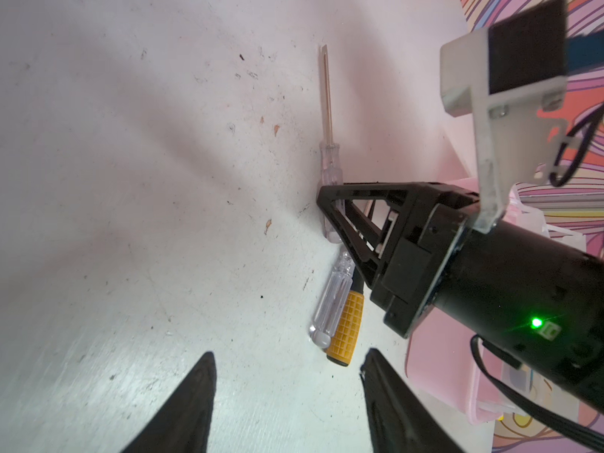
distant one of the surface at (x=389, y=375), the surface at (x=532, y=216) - the surface at (x=532, y=216)
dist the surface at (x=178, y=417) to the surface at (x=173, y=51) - 15.4 cm
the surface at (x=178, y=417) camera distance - 6.5 cm
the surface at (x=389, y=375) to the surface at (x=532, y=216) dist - 39.9 cm
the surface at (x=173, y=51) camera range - 13.1 cm
